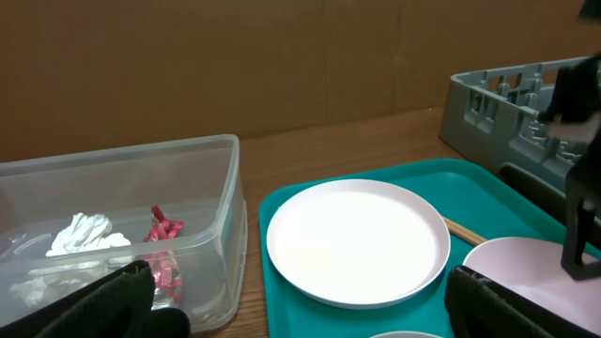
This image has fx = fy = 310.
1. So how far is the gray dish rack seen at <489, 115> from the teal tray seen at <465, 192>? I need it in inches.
roughly 4.6 in
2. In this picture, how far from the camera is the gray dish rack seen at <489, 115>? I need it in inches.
roughly 16.4 in
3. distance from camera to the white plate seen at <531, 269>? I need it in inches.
roughly 9.5 in
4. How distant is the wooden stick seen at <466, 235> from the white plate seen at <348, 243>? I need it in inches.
roughly 4.8 in
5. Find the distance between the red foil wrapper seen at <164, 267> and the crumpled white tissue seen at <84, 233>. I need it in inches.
roughly 5.6 in
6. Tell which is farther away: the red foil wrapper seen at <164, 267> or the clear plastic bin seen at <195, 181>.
the clear plastic bin
